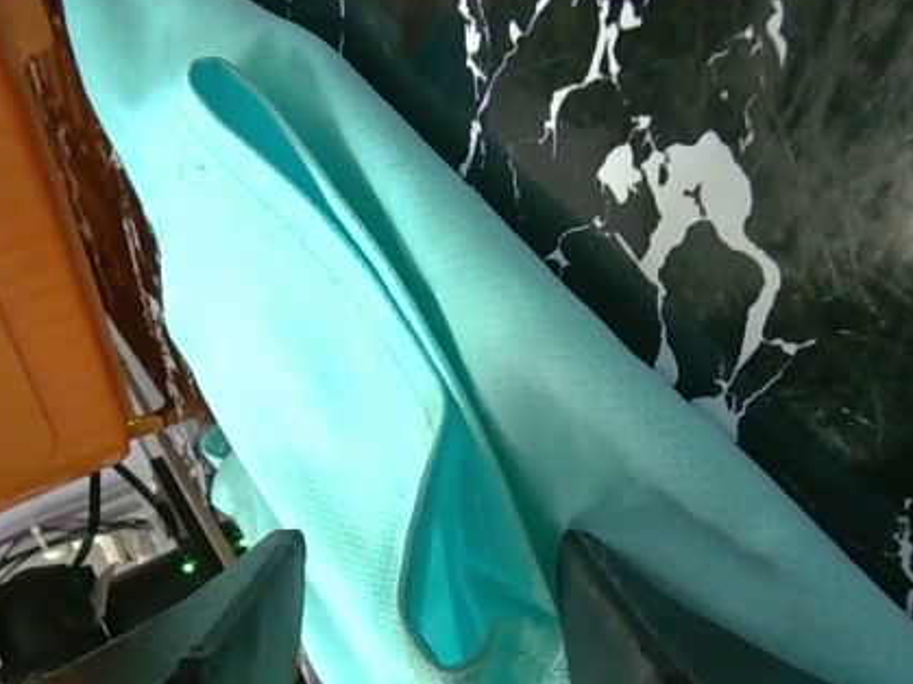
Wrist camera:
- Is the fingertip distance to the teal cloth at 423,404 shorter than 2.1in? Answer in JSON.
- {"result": true}
